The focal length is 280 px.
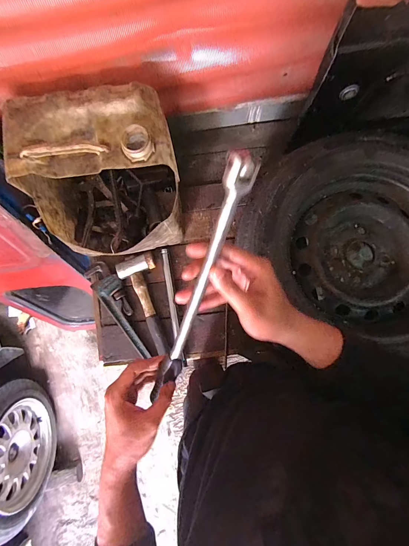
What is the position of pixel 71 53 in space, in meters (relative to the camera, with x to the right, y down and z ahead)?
(-0.223, -0.368, 0.469)

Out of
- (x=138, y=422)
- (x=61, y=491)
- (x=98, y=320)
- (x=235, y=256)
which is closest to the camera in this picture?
(x=235, y=256)

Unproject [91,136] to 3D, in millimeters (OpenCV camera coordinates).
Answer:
(-202, -243, 497)

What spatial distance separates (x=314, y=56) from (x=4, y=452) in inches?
61.48

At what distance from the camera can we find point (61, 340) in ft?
4.71

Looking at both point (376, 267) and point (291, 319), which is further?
point (376, 267)

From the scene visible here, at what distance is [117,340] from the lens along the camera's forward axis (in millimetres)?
730

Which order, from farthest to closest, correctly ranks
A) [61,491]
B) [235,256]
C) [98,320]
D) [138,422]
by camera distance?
[61,491], [98,320], [138,422], [235,256]

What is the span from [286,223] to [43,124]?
49.2 cm

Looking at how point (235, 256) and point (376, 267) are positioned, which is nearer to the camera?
point (235, 256)

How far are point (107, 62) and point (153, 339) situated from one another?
22.84 inches

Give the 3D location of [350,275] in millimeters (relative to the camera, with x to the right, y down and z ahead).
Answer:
(325, 5, 620)

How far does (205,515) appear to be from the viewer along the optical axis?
0.875ft

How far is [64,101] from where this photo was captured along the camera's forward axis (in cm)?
48.2

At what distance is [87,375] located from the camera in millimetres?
1455

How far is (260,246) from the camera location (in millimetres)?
564

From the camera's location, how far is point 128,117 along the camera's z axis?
1.624 ft

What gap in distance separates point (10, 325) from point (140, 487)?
39.70 inches

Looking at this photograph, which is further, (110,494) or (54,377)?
(54,377)

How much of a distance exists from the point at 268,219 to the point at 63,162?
0.40m

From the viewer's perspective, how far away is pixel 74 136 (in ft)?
1.68

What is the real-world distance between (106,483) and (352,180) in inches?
27.85

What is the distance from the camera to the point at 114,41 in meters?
0.47
